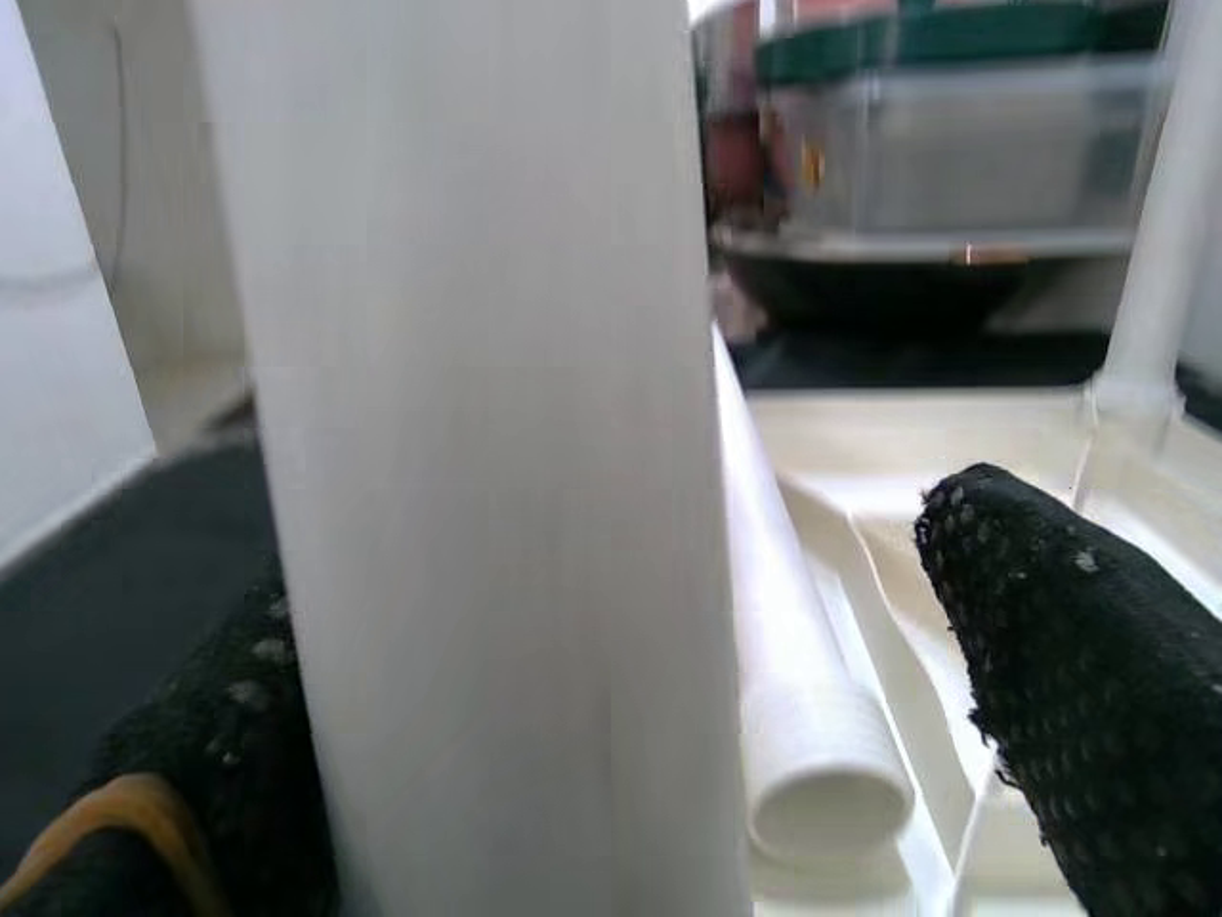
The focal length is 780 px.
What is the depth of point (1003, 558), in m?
0.081
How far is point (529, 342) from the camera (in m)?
0.055
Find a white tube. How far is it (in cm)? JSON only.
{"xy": [461, 182], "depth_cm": 5.3}
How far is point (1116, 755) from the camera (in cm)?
6.4
